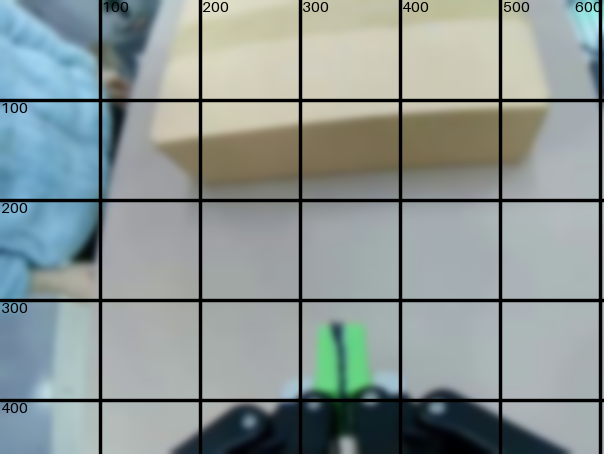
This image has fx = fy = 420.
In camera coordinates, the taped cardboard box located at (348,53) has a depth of 34.0 centimetres.
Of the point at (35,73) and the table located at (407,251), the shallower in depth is the table located at (407,251).
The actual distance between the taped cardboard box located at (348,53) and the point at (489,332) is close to 27.4 centimetres.
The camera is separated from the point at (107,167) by 65.4 centimetres.
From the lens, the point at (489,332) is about 34.0 centimetres away.
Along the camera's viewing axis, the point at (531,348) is 32.5 centimetres out.
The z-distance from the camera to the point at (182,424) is 39.0 centimetres.
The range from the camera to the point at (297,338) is 38.6 centimetres.
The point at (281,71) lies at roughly 35.3 centimetres from the camera.
